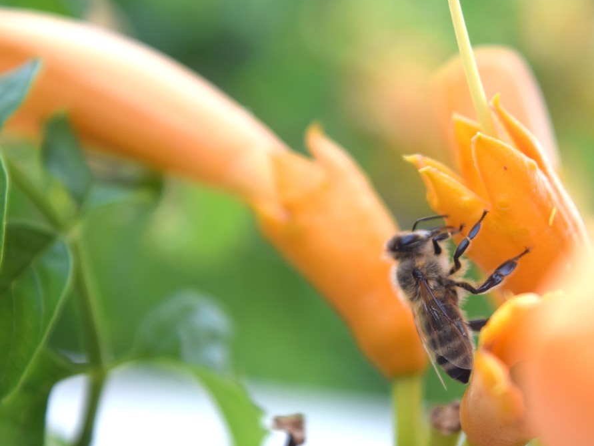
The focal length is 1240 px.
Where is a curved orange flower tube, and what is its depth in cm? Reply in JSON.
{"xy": [343, 248], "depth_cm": 10.3}
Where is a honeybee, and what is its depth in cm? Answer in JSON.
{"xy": [441, 291], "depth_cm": 10.7}
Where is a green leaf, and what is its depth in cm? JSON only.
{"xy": [210, 366], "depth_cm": 11.2}
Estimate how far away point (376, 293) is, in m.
0.106
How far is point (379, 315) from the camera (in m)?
0.106
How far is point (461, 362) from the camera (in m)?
0.099
